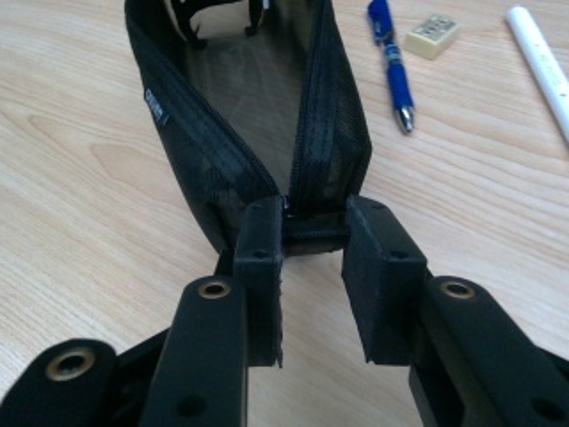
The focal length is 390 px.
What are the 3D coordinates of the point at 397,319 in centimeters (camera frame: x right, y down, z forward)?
(2.3, 2.2, 8.0)

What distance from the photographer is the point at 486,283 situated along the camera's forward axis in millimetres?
170

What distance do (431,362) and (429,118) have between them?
0.614 ft

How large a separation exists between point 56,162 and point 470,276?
230 millimetres

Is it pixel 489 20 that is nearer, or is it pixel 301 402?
pixel 301 402

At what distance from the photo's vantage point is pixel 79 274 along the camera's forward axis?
0.18 meters

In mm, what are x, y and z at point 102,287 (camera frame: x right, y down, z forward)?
(-84, 34, 176)

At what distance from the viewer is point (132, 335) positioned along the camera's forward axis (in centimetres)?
16.2

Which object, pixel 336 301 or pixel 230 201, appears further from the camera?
pixel 336 301

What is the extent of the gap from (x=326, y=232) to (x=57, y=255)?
0.495ft

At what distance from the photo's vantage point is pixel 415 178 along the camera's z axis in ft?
0.67

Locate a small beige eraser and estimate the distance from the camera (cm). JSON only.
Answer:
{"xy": [434, 36], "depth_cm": 25.6}

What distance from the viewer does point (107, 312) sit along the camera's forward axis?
0.553 feet

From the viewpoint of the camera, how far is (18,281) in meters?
0.18

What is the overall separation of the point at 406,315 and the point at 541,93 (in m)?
0.23

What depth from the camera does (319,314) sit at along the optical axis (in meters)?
0.16

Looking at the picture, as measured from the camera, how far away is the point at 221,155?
114 mm

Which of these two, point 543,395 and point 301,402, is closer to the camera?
point 543,395
